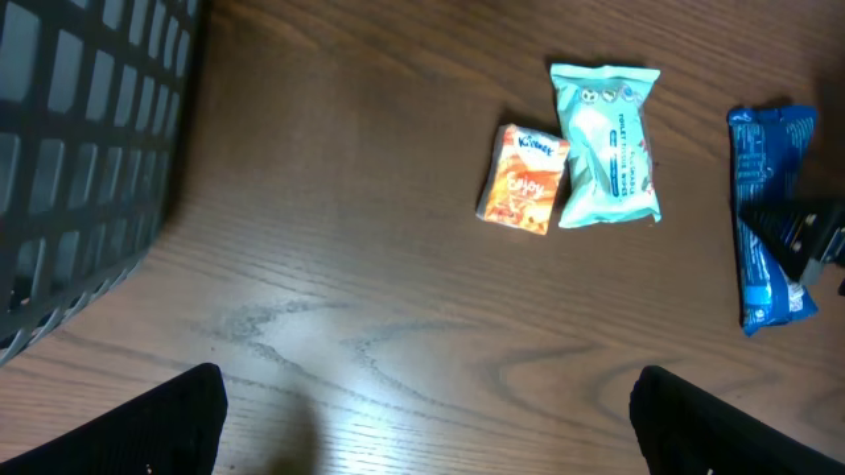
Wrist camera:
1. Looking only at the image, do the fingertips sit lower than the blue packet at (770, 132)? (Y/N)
Y.
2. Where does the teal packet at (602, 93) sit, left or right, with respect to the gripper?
The teal packet at (602, 93) lies to the gripper's right.
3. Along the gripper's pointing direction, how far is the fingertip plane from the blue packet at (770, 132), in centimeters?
Along the tool axis, the blue packet at (770, 132) sits beyond the tool tip by 28.9cm.
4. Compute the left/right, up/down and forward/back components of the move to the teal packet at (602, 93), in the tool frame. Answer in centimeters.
In the tool frame, the offset from the fingertips to the teal packet at (602, 93) is 12.9cm to the right, 3.1cm up and 25.5cm forward.
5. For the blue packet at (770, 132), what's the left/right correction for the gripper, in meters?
The side offset from the fingertips to the blue packet at (770, 132) works out to 0.289m to the right.
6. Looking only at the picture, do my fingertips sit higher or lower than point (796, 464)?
The fingertips are higher in the picture.
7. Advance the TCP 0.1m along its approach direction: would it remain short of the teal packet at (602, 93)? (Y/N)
Y
